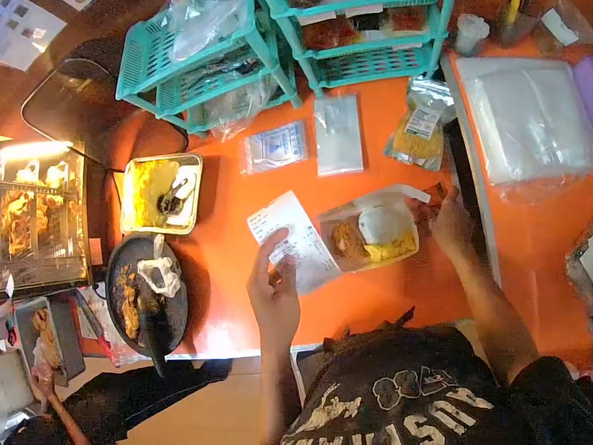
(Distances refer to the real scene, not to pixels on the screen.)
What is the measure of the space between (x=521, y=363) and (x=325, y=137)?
613mm

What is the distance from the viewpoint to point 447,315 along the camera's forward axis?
63.3 cm

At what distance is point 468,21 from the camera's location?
452mm

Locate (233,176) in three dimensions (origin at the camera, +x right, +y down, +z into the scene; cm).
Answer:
(-16.2, -11.9, 76.6)

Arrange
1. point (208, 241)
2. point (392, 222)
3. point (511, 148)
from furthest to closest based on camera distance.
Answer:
point (208, 241)
point (392, 222)
point (511, 148)

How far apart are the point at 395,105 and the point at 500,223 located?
1.195 feet

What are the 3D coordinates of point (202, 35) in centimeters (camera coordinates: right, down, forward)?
(-19.0, -34.2, 47.0)

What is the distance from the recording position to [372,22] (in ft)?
1.784

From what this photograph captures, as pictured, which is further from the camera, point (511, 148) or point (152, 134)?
point (152, 134)

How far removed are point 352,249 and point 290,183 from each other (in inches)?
8.25

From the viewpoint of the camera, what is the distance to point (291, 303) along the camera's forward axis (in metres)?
0.393

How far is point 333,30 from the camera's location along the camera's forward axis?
1.816ft

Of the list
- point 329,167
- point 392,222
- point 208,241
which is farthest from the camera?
point 208,241

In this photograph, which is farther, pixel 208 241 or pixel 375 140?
pixel 208 241

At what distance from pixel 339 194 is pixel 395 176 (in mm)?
132

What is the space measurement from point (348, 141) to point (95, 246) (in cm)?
80.7

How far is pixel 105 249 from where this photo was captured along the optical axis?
90.8cm

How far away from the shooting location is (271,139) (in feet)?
2.436

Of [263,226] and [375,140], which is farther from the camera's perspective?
[375,140]

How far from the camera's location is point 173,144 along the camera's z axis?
2.782 ft

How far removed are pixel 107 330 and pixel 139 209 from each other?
43.0 cm

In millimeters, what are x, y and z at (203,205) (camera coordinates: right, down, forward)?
(-252, -47, 796)

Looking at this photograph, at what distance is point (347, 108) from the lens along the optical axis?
0.694 meters
